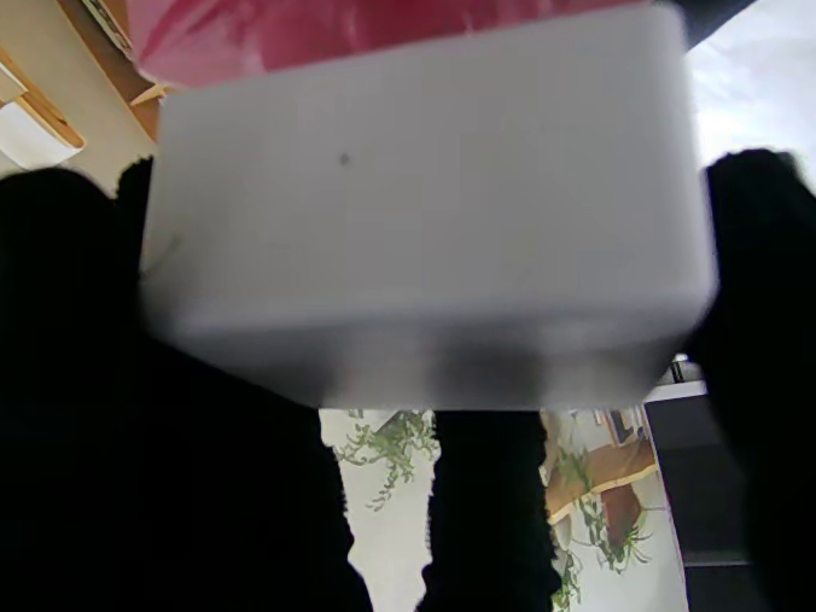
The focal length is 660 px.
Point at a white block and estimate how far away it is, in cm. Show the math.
Pixel: (427, 217)
Opposite edges: (143, 275), (704, 194)
Span in the image = √((704 − 143)² + (275 − 194)²) = 567 px
Physical span ≈ 5.9 cm
Depth = focal length × physical span ÷ span in the image = 660 × 5.9 ÷ 567 = 6.9 cm
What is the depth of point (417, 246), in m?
0.065
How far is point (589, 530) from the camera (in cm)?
90.5
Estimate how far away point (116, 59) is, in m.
0.482
